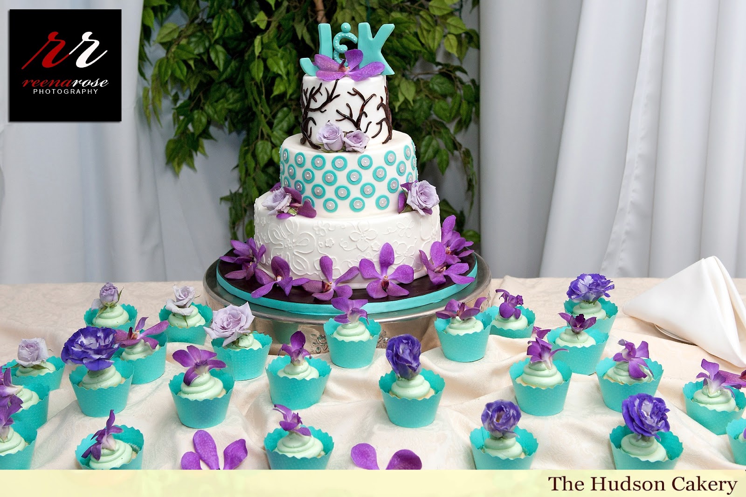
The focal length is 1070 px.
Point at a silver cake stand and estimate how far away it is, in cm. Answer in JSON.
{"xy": [316, 323], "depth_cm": 144.6}
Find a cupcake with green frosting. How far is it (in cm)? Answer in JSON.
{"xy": [351, 334], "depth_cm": 140.9}
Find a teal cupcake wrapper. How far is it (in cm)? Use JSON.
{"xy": [640, 463], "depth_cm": 118.0}
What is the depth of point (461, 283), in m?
1.531
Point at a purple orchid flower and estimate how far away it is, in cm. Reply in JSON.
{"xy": [395, 462], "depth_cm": 120.0}
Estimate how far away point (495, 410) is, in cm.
117.7
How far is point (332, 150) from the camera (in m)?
1.553
